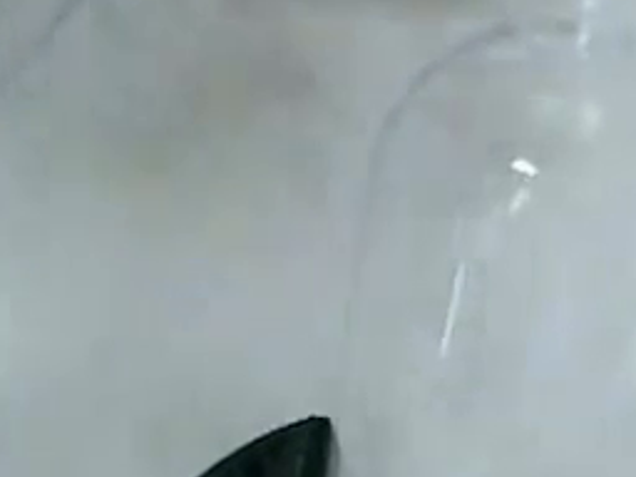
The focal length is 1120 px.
Tell me the distance between the camera and point <68, 135>.
168 mm

Report the depth value at point <522, 6>.
165 mm

distance camera point <83, 142>
168 mm

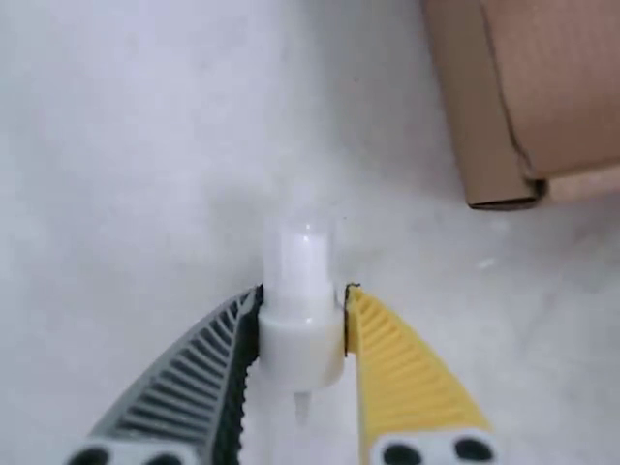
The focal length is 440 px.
Tell me the distance between the camera and point <13, 70>.
155 mm

Report the depth value at point <191, 441>.
78 mm

distance camera point <404, 274>
138 mm

